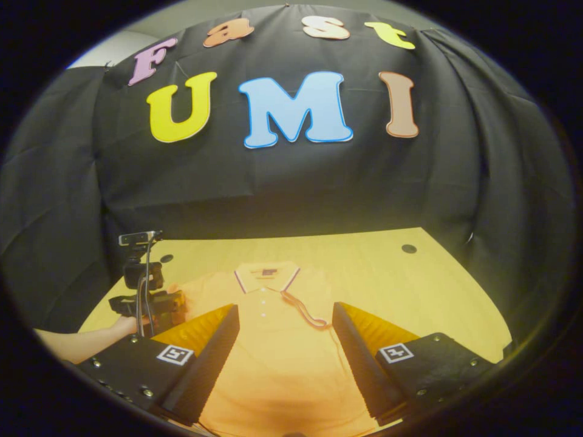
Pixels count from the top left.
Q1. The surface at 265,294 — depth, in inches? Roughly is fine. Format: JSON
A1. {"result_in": 17}

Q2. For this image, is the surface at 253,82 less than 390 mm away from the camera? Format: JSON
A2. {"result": false}

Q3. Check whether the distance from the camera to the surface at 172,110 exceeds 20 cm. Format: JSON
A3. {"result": true}

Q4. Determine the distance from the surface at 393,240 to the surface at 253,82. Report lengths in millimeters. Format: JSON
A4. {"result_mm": 760}

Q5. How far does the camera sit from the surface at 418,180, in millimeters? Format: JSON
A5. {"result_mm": 592}

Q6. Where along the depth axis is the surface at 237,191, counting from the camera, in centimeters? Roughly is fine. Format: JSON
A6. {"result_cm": 63}

